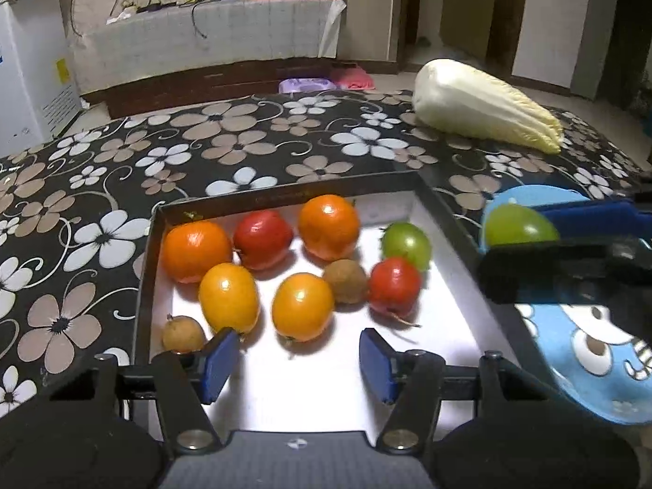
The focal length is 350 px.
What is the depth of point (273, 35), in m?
1.38
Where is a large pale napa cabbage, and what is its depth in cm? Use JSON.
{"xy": [458, 99], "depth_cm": 31.2}
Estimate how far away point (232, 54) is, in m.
1.42
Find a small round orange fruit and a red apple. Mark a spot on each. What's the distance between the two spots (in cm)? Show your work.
Small round orange fruit: at (329, 221), depth: about 20.0 cm
Red apple: at (262, 238), depth: about 19.9 cm
Difference in the image plane: about 4.0 cm
Depth difference = 20.0 - 19.9 = 0.1 cm
Straight-line distance = sqrt(difference in the image plane^2 + depth difference^2) = sqrt(4.0^2 + 0.1^2) = 4.0 cm
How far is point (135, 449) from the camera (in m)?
0.05
